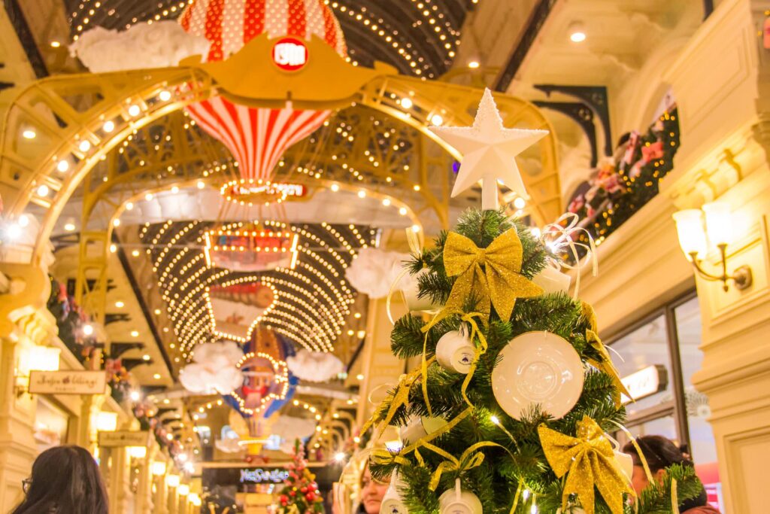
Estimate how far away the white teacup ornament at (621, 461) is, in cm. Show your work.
Opposite edges: (605, 433), (632, 477)
Actual size ~ 12.3 cm
Apparent size = sqrt((632 - 605)**2 + (477 - 433)**2) = 52 px
Focal length ~ 950 px
Distance = focal length * actual size / apparent size = 950 * 12.3 / 52 = 224.7 cm
